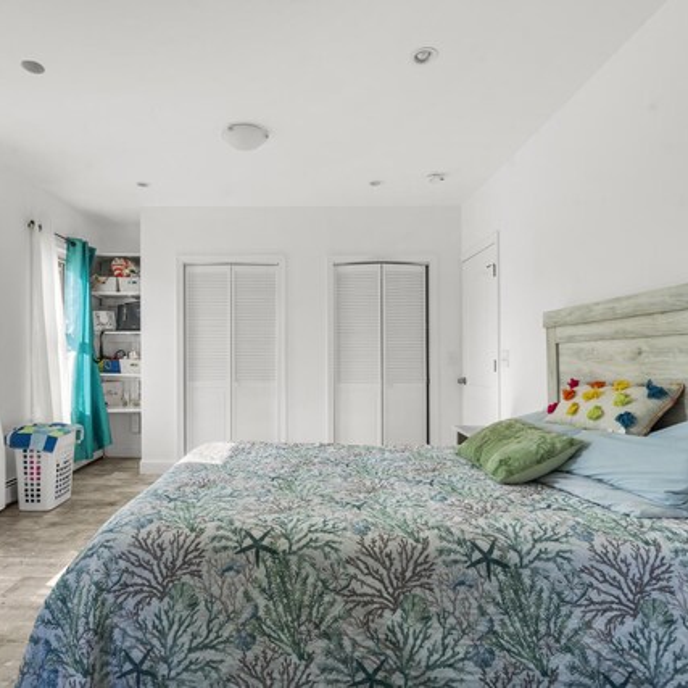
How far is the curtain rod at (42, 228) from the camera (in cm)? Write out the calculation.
Endpoints: (26, 223), (68, 238)
Actual span ≈ 36.8 cm
Apparent span = sqrt((68 - 26)^2 + (238 - 223)^2) = 45 px
Focal length ≈ 500 px
Depth = focal length * actual span / apparent span = 500 * 36.8 / 45 = 408.9 cm
